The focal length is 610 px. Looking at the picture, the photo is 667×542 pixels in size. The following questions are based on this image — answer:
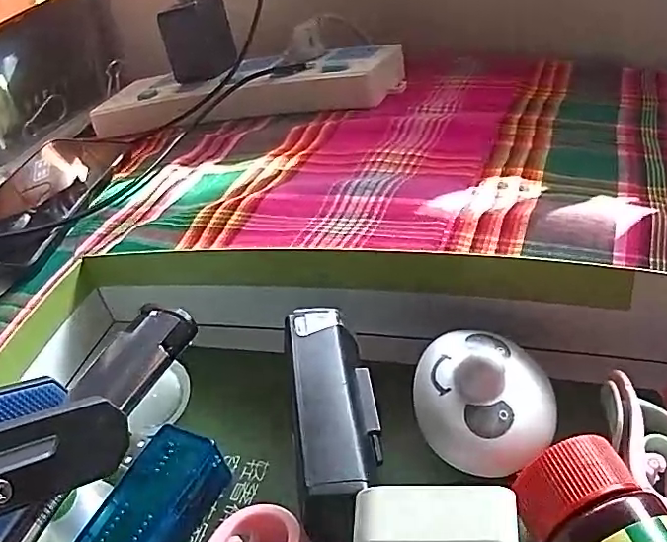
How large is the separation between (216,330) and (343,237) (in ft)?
0.236

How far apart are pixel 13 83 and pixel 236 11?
9.14 inches

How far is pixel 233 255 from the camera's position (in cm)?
20.6

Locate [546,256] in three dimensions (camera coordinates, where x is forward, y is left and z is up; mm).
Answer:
(229, -83, 8)

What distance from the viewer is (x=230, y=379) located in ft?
0.667

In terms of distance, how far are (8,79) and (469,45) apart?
17.20 inches

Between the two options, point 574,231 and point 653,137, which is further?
point 653,137

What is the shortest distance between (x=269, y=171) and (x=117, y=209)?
0.097m

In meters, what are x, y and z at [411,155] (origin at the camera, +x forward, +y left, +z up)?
(0.323, -0.040, 0.063)

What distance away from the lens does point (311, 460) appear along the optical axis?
0.134 meters

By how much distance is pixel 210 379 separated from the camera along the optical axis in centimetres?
20.6

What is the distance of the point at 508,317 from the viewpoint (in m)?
0.178

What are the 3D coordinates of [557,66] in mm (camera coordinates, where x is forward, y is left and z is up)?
(423, -160, 162)

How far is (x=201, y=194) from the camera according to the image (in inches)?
13.25

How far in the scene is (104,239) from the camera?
0.323m

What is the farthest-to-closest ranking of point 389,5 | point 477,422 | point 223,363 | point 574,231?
point 389,5 > point 574,231 > point 223,363 > point 477,422

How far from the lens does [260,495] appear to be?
6.36 inches

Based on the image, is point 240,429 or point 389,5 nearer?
point 240,429

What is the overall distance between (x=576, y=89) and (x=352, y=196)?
0.200 meters

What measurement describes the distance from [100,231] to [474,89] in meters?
0.256

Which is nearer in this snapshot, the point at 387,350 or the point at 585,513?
the point at 585,513

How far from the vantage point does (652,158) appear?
288mm

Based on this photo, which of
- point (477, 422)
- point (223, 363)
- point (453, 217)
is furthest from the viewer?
point (453, 217)
